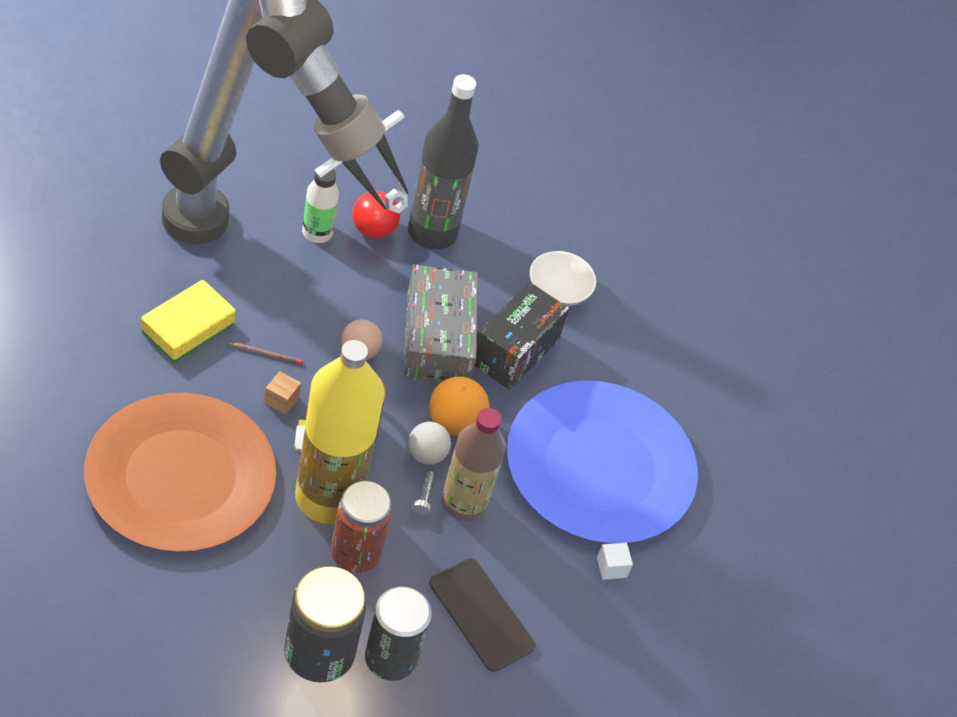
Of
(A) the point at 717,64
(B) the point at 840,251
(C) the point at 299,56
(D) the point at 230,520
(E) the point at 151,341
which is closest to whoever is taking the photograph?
(C) the point at 299,56

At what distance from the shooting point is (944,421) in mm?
2426

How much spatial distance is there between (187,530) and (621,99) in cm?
108.1

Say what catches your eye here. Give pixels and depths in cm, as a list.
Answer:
- block (614, 561): 214.7 cm
- box (440, 324): 229.8 cm

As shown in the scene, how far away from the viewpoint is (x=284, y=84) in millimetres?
2623

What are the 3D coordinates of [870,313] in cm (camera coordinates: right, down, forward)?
(59.4, -6.8, 253.3)

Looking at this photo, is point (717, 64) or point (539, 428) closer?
point (539, 428)

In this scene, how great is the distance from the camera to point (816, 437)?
2.369 metres

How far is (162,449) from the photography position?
85.44 inches

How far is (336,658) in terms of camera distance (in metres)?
1.963

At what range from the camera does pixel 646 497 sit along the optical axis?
2.252 meters

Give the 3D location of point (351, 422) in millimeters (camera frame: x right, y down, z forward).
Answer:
(-150, 76, 1972)

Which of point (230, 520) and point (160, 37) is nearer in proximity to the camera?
point (230, 520)

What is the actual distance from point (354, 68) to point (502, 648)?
1044mm

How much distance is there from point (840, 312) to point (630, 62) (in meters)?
0.582

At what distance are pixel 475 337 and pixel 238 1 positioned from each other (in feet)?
1.852

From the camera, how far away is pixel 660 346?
2.423 meters

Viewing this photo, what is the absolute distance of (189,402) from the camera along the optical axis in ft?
7.249
